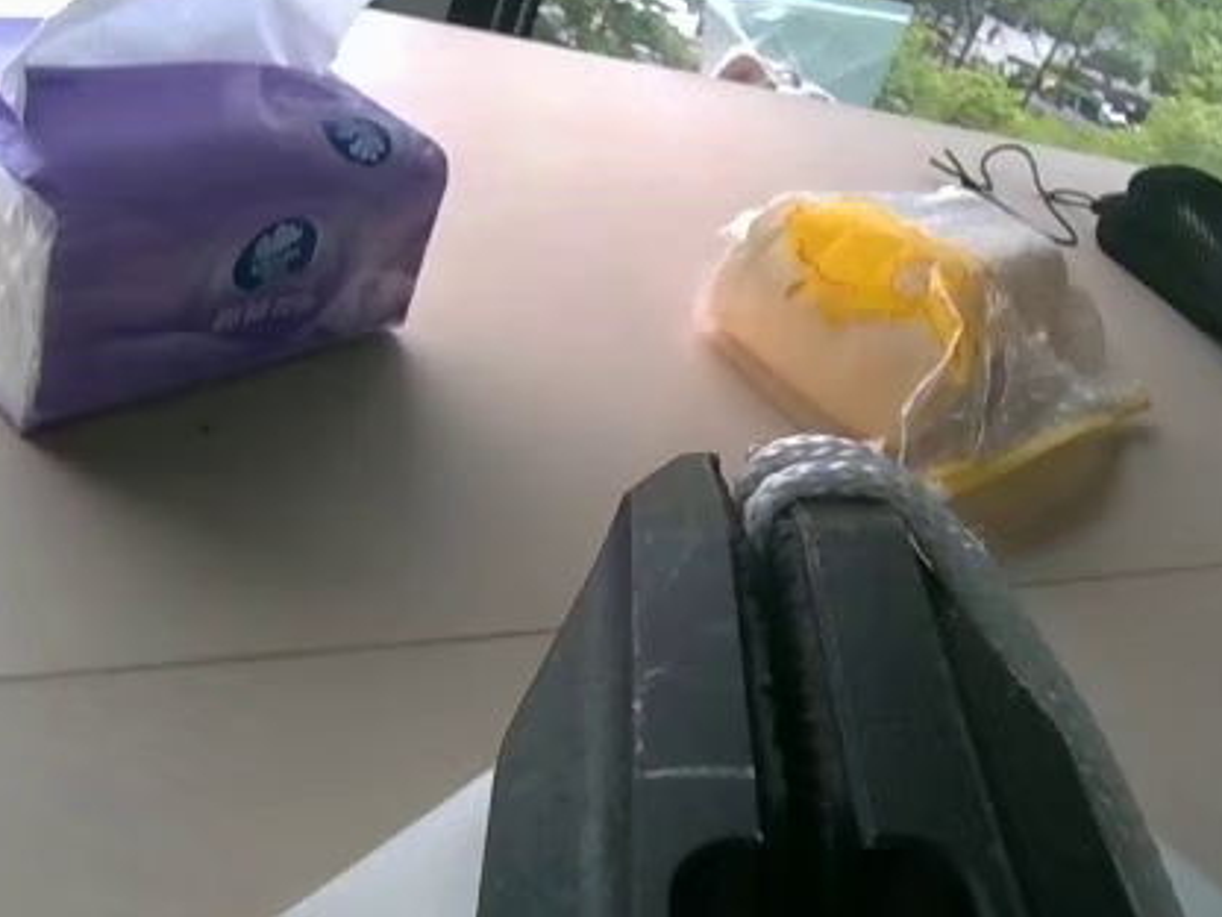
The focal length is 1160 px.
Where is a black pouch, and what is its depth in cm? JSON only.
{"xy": [1176, 227], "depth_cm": 65.0}
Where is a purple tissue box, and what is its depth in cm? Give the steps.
Location: (177, 221)
Edges: (146, 69), (146, 395)
Size in pixels = 395 - 69 = 326 px
True size ~ 7.7 cm
Depth = focal length * true size / size in pixels = 1160 * 7.7 / 326 = 27.4 cm
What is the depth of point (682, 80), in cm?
63.5
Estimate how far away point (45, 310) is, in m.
0.247
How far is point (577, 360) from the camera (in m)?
0.383
